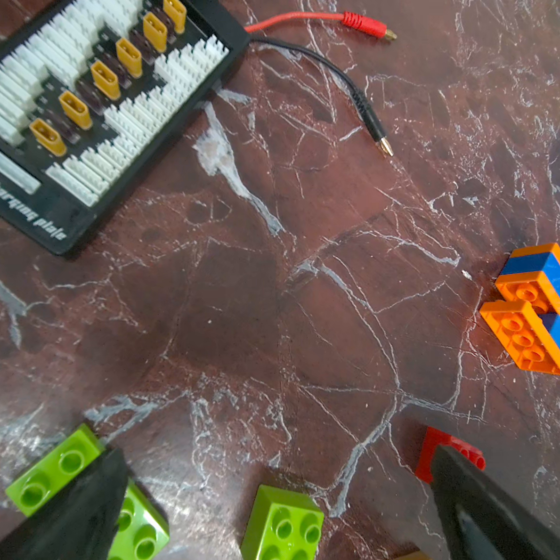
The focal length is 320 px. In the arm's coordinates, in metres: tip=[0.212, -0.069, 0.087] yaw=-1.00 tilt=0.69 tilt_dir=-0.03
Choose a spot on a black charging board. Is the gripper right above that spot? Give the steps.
Black charging board: at (47, 215)
Spot straight below the gripper: (213, 398)
Offset right in the image ≈ -0.072 m
Offset up in the image ≈ 0.078 m
Image right, in the arm's axes = (cos(yaw), sin(yaw)) = (cos(-1.00), sin(-1.00)) = (0.540, -0.841)
Image up, in the arm's axes = (-sin(yaw), cos(yaw)) = (0.841, 0.540)
Move = offset right × image right + offset up × image up = -0.072 × (0.540, -0.841) + 0.078 × (0.841, 0.540) = (0.027, 0.103) m
New position = tip + move = (0.212, -0.069) + (0.027, 0.103) = (0.239, 0.034) m
Distance to move = √(0.027² + 0.103²) = 0.106 m
Lined up (within 0.02 m)? 0.106 ≥ 0.02, so no
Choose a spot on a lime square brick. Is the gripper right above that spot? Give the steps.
Lime square brick: at (283, 534)
Spot straight below the gripper: (213, 398)
Offset right in the image ≈ 0.029 m
Offset up in the image ≈ -0.058 m
Image right, in the arm's axes = (cos(yaw), sin(yaw)) = (cos(-1.00), sin(-1.00)) = (0.540, -0.841)
Image up, in the arm's axes = (-sin(yaw), cos(yaw)) = (0.841, 0.540)
Move = offset right × image right + offset up × image up = 0.029 × (0.540, -0.841) + (-0.058) × (0.841, 0.540) = (-0.033, -0.056) m
New position = tip + move = (0.212, -0.069) + (-0.033, -0.056) = (0.179, -0.125) m
Distance to move = √((-0.033)² + (-0.056)²) = 0.065 m
Lined up (within 0.02 m)? 0.065 ≥ 0.02, so no
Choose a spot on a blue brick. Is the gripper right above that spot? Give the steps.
Blue brick: at (543, 262)
Spot straight below the gripper: (213, 398)
Offset right in the image ≈ 0.238 m
Offset up in the image ≈ 0.076 m
Image right, in the arm's axes = (cos(yaw), sin(yaw)) = (cos(-1.00), sin(-1.00)) = (0.540, -0.841)
Image up, in the arm's axes = (-sin(yaw), cos(yaw)) = (0.841, 0.540)
Move = offset right × image right + offset up × image up = 0.238 × (0.540, -0.841) + 0.076 × (0.841, 0.540) = (0.192, -0.159) m
New position = tip + move = (0.212, -0.069) + (0.192, -0.159) = (0.404, -0.228) m
Distance to move = √(0.192² + (-0.159)²) = 0.249 m
Lined up (within 0.02 m)? 0.249 ≥ 0.02, so no
